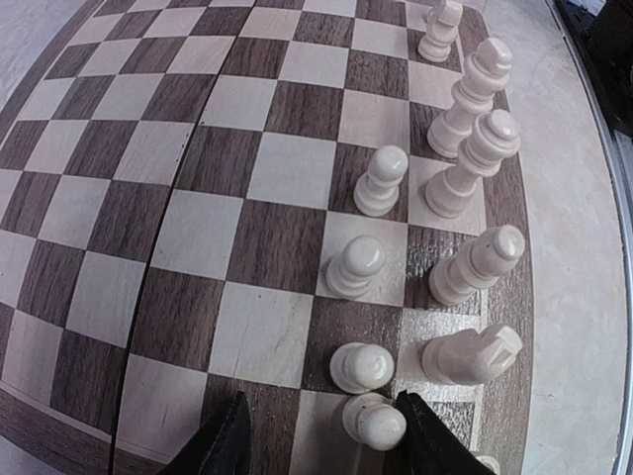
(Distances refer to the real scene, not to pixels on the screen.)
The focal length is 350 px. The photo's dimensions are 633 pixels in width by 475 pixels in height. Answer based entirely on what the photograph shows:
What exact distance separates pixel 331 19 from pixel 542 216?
0.156 m

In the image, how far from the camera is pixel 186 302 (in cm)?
10.9

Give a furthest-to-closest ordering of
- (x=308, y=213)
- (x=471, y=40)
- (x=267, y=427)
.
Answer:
(x=471, y=40), (x=308, y=213), (x=267, y=427)

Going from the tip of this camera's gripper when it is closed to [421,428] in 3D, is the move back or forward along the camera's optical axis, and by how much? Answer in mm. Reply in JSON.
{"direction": "back", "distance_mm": 21}

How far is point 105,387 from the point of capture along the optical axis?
9.5 cm

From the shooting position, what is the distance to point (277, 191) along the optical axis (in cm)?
12.5

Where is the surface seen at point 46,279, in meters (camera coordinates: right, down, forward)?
(-0.105, 0.016, 0.107)

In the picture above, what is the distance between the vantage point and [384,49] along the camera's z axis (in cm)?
15.9

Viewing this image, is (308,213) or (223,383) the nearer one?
(223,383)

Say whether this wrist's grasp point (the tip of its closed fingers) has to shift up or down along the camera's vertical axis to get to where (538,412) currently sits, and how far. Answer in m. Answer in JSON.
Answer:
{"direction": "down", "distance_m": 0.028}

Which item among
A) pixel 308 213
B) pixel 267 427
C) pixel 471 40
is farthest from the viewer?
pixel 471 40

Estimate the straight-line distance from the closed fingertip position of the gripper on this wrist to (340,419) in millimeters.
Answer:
9

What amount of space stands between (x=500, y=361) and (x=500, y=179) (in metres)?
0.091

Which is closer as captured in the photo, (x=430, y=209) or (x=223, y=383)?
(x=223, y=383)

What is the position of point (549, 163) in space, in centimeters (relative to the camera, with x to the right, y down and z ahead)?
(13.7, -4.4, 17.2)

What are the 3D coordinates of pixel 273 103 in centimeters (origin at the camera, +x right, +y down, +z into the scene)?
(-1.9, -5.7, 14.0)

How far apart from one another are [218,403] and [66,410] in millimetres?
59

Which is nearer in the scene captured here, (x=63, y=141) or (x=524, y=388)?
(x=524, y=388)

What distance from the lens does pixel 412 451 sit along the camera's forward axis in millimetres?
77

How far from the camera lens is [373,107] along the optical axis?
0.469ft

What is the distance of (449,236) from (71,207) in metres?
0.150

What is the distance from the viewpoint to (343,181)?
128mm

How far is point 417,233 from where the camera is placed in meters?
0.123

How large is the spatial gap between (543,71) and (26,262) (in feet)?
1.105

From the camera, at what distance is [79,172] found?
124mm

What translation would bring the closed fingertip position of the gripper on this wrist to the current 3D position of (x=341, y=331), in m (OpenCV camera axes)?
(0.006, -0.021, 0.014)

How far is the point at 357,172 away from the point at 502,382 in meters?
0.095
